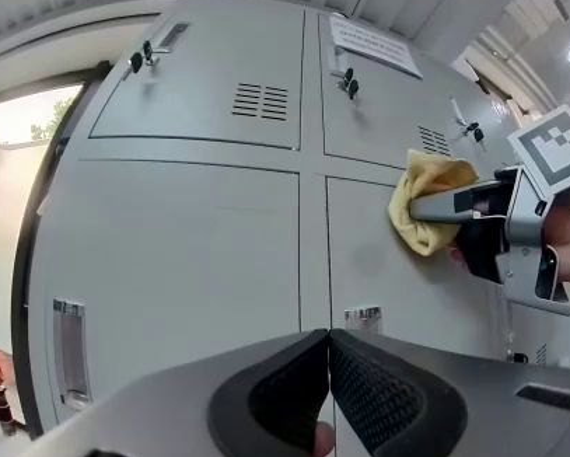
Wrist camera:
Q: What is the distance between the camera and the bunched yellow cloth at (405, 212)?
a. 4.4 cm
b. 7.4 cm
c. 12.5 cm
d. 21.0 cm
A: d
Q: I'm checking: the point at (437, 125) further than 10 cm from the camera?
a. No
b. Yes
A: b
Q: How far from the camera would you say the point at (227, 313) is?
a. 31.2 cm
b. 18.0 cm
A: b
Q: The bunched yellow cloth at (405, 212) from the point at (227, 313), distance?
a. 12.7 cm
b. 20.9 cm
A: b
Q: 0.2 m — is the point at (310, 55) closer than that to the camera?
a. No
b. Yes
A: a
